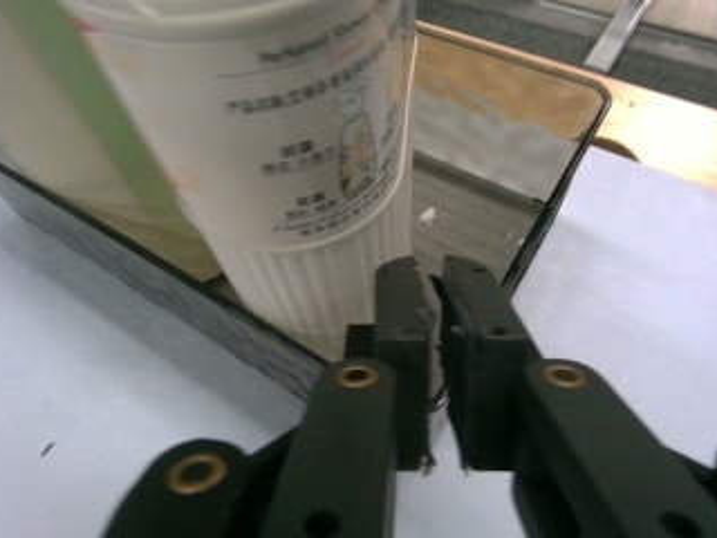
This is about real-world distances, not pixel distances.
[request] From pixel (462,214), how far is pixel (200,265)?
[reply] around 131 mm
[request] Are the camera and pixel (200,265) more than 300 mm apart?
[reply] no
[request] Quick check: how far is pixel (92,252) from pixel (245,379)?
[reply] around 90 mm
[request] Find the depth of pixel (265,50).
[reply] around 67 mm
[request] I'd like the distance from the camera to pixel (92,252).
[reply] around 225 mm
